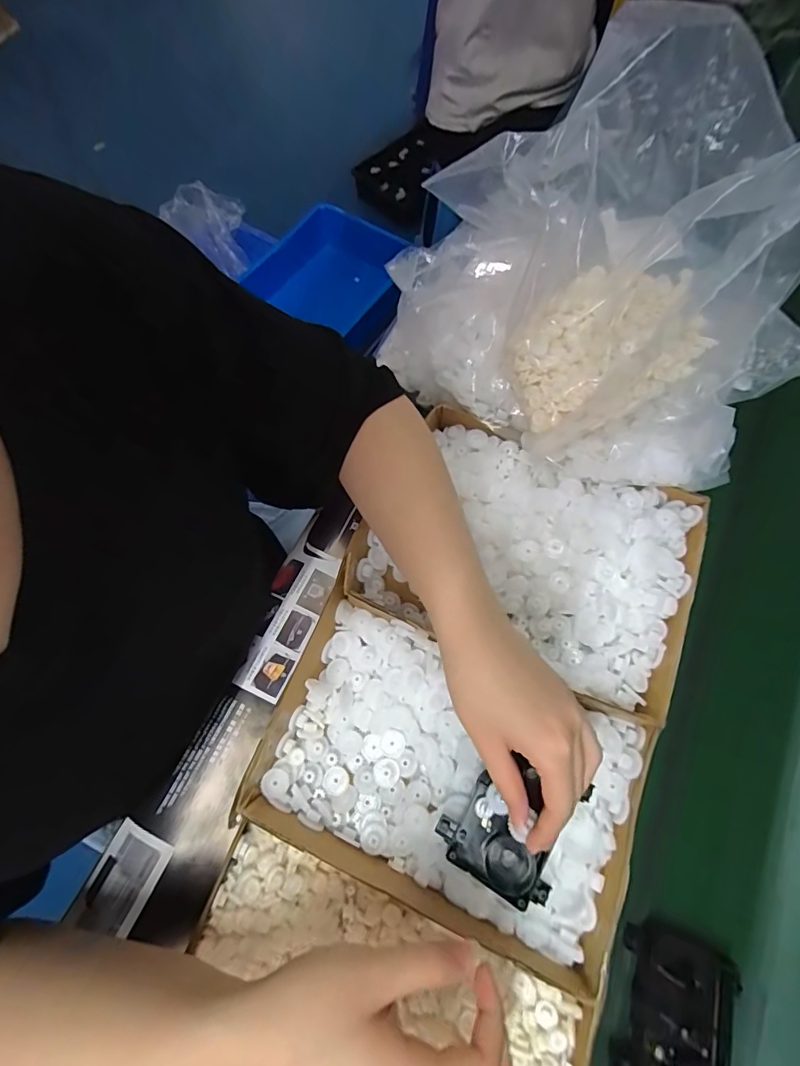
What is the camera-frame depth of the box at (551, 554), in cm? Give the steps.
Edge pixels: (369, 535), (662, 657)
Real span across the view ≈ 28.1 cm
Apparent span = sqrt((662 - 369)^2 + (657 - 535)^2) = 317 px
Focal length ≈ 480 px
Depth = focal length * real span / apparent span = 480 * 28.1 / 317 = 42.5 cm
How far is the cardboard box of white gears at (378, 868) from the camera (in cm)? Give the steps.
Edge pixels: (284, 688), (628, 883)
Real span across the view ≈ 31.2 cm
Apparent span = sqrt((628 - 284)^2 + (883 - 688)^2) = 395 px
Depth = focal length * real span / apparent span = 480 * 31.2 / 395 = 37.9 cm
